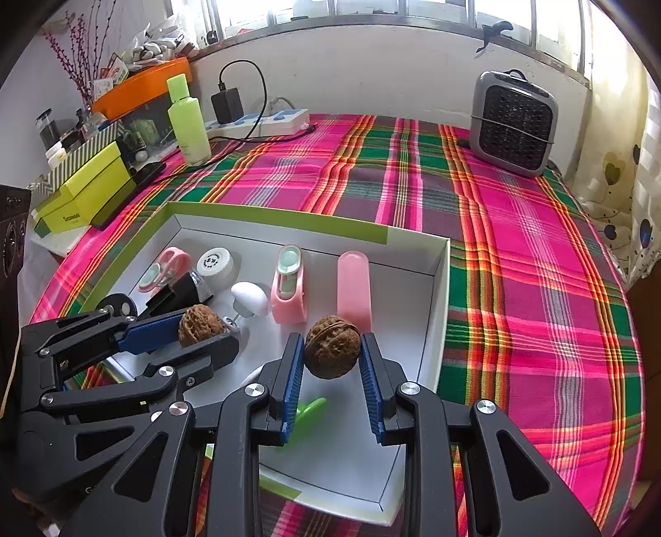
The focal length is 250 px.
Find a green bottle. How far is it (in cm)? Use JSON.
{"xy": [184, 112], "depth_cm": 26.7}
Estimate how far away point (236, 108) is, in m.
0.379
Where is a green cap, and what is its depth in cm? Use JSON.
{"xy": [177, 86], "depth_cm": 23.6}
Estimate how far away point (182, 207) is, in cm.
19.9
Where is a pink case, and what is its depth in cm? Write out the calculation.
Pixel: (354, 299)
Edge pixels: (337, 293), (370, 291)
Span in pixels = sqrt((370 - 337)**2 + (293 - 291)**2) = 33 px
Real span ~ 1.7 cm
Distance = focal length * real span / span in pixels = 250 * 1.7 / 33 = 12.9 cm
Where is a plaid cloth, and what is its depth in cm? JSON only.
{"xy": [540, 338], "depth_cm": 12.3}
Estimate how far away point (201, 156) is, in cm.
32.8
